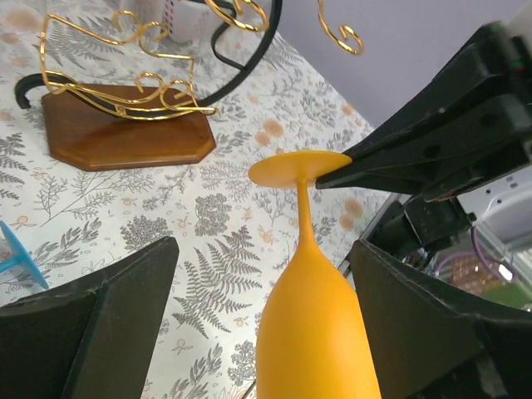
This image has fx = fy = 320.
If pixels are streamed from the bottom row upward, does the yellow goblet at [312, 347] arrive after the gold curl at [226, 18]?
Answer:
no
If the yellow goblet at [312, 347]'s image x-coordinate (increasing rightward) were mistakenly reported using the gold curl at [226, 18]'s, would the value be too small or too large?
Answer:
too small
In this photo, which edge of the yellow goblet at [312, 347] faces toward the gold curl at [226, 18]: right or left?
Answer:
left
